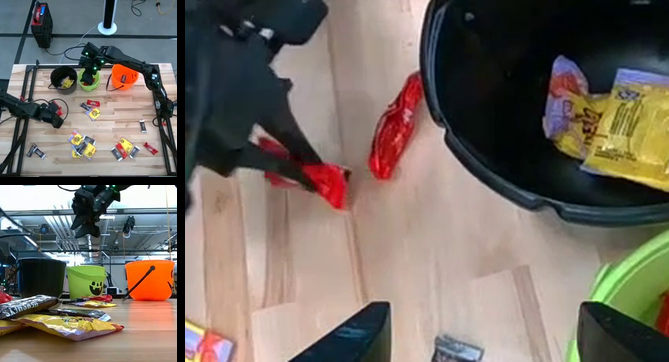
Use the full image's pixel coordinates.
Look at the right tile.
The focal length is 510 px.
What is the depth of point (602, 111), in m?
0.321
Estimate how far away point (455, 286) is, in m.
0.348
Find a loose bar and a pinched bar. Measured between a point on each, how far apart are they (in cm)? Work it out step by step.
Loose bar: pixel (393, 127), depth ≈ 37.0 cm
Pinched bar: pixel (331, 186), depth ≈ 37.5 cm
Gap across the image ≈ 6.3 cm
Depth gap = 37.5 - 37.0 = 0.5 cm
Total distance = √(gap across the image² + depth gap²) = √(6.3² + 0.5²) = 6.3 cm
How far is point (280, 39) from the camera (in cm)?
32.0
